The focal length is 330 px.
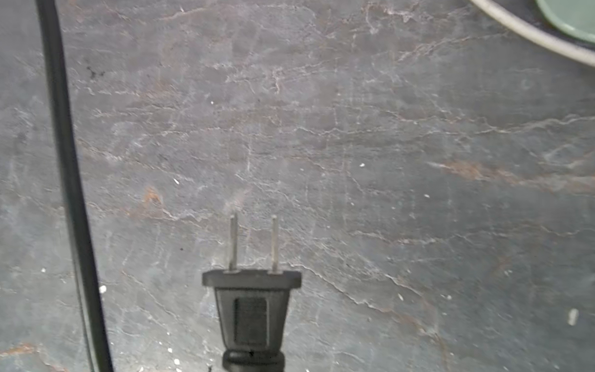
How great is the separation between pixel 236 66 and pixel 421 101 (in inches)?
6.04

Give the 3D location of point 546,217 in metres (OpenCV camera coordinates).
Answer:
(0.151, 0.019, 0.225)

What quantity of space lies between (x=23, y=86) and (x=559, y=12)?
0.472 metres

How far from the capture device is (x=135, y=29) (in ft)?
1.059

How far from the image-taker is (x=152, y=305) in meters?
0.242

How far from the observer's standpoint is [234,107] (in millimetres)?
280

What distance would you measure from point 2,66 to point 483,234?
1.636 ft

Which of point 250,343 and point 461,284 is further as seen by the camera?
point 461,284

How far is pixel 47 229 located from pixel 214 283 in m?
0.281

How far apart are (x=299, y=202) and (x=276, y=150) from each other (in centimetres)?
4.5

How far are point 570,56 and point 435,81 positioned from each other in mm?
77

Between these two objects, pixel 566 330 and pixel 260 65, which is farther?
pixel 260 65

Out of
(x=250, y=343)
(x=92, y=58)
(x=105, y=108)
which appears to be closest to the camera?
(x=250, y=343)

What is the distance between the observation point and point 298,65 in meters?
0.282

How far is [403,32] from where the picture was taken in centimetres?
27.5

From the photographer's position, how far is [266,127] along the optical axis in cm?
27.1

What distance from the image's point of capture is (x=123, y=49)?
0.318 m

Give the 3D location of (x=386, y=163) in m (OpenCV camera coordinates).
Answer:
(0.061, -0.015, 0.248)

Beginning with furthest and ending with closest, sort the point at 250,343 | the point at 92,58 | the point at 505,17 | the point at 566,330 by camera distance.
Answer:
the point at 92,58
the point at 505,17
the point at 566,330
the point at 250,343

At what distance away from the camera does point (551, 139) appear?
23.8 centimetres

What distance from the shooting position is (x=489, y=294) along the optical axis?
0.217m

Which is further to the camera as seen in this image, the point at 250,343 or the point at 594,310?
the point at 594,310

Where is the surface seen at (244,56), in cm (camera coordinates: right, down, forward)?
(-5.0, -10.7, 29.3)
